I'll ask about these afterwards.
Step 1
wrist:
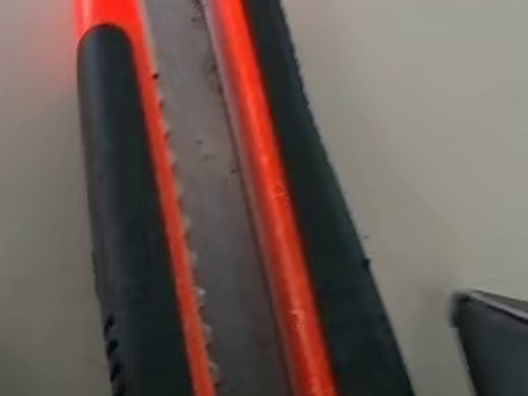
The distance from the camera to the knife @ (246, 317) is 9.7 centimetres.
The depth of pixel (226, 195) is 10.4 centimetres.
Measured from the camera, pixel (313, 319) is 9.3 centimetres away.
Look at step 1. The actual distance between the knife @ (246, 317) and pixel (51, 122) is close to 4.3 centimetres.
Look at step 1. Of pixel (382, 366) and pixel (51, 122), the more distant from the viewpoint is pixel (51, 122).
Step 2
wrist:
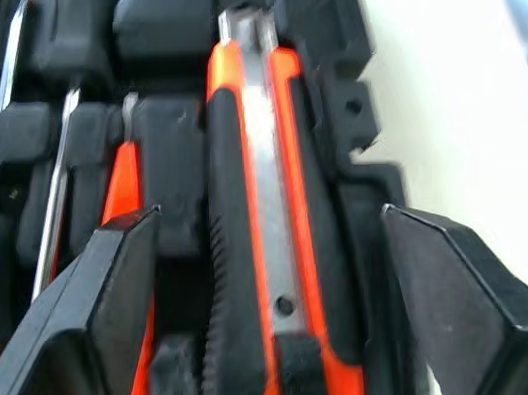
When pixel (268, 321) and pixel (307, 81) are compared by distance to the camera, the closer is pixel (268, 321).
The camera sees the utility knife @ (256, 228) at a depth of 10.9 centimetres.
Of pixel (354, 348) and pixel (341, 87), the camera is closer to pixel (354, 348).
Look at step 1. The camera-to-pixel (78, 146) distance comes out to 11.6 centimetres.
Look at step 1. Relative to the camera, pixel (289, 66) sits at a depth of 11.0 centimetres.
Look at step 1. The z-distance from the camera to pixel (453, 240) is 12.0 centimetres.
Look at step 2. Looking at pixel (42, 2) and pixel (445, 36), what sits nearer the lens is pixel (42, 2).
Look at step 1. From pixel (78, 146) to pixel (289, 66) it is 3.2 centimetres.
